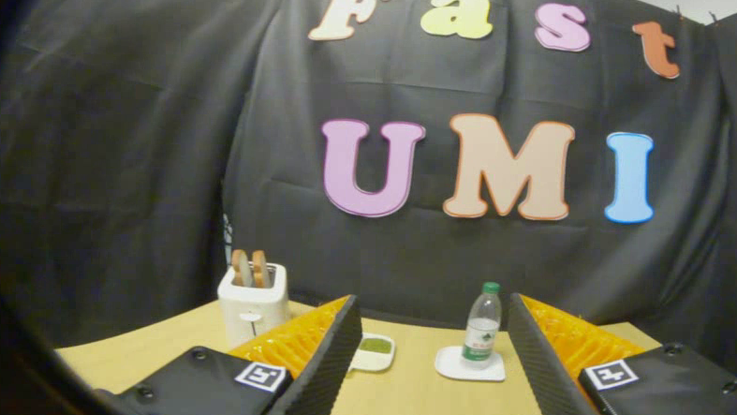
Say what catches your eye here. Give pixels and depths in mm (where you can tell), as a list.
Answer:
- white coaster [456,365]: 541 mm
- small white dish [375,359]: 563 mm
- wooden table [435,402]: 421 mm
- water bottle [482,324]
- white toaster [253,303]: 499 mm

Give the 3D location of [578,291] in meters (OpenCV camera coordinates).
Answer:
(0.557, 0.290, 0.677)

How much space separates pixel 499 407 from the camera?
0.38 m

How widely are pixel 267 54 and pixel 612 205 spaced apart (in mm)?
1226

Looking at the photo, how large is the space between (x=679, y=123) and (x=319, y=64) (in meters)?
1.18

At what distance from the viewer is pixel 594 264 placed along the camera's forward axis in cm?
66.1

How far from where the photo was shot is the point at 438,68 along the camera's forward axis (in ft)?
2.49

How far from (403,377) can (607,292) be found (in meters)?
0.61

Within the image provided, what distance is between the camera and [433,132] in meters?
0.77

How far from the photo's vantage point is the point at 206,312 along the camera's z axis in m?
0.67

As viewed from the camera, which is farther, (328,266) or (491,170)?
(328,266)

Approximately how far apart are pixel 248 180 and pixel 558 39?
107.6 cm

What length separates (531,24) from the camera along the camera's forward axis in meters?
0.67

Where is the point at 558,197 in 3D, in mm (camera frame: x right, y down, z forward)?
(485, -22, 683)

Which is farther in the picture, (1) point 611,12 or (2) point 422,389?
(1) point 611,12

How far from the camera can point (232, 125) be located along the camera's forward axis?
929 mm

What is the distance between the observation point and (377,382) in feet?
1.60
